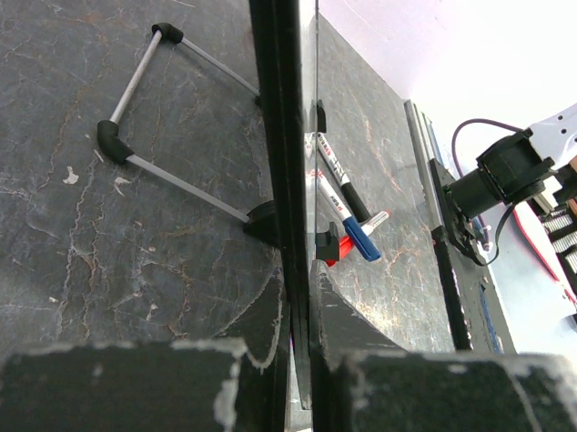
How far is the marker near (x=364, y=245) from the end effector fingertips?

7.2 inches

